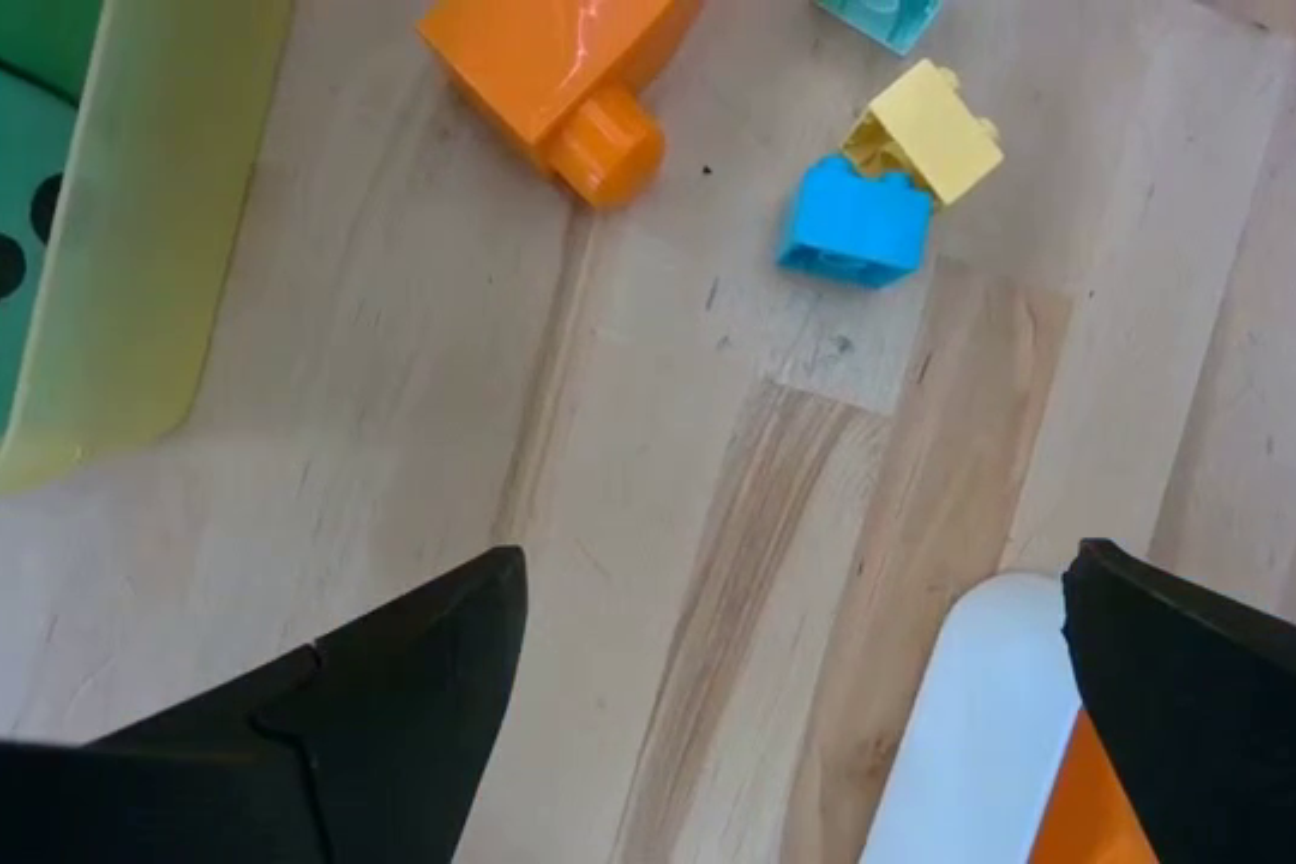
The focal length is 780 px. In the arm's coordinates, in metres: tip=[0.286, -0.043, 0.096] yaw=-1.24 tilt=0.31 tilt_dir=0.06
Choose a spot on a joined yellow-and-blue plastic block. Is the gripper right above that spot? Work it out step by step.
Joined yellow-and-blue plastic block: at (886, 186)
Where the gripper would land: (723, 486)
Error right in the picture ~ 0.037 m
Error up in the picture ~ 0.075 m
Picture right, in the arm's axes = (cos(yaw), sin(yaw)) = (cos(-1.24), sin(-1.24)) = (0.325, -0.946)
Picture up, in the arm's axes = (-sin(yaw), cos(yaw)) = (0.946, 0.325)
Move = error right * picture right + error up * picture up = 0.037 * (0.325, -0.946) + 0.075 * (0.946, 0.325) = (0.083, -0.011) m
New position = tip + move = (0.286, -0.043) + (0.083, -0.011) = (0.369, -0.054) m
Length of the move = sqrt(0.083**2 + (-0.011)**2) = 0.084 m
Lined up (within 0.02 m)? 0.084 >= 0.02, so no
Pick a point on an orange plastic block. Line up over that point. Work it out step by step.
Orange plastic block: at (550, 63)
Where the gripper would land: (723, 486)
Error right in the picture ~ -0.042 m
Error up in the picture ~ 0.102 m
Picture right, in the arm's axes = (cos(yaw), sin(yaw)) = (cos(-1.24), sin(-1.24)) = (0.325, -0.946)
Picture up, in the arm's axes = (-sin(yaw), cos(yaw)) = (0.946, 0.325)
Move = error right * picture right + error up * picture up = -0.042 * (0.325, -0.946) + 0.102 * (0.946, 0.325) = (0.083, 0.073) m
New position = tip + move = (0.286, -0.043) + (0.083, 0.073) = (0.369, 0.030) m
Length of the move = sqrt(0.083**2 + 0.073**2) = 0.111 m
Lined up already (within 0.02 m)? 0.111 >= 0.02, so no
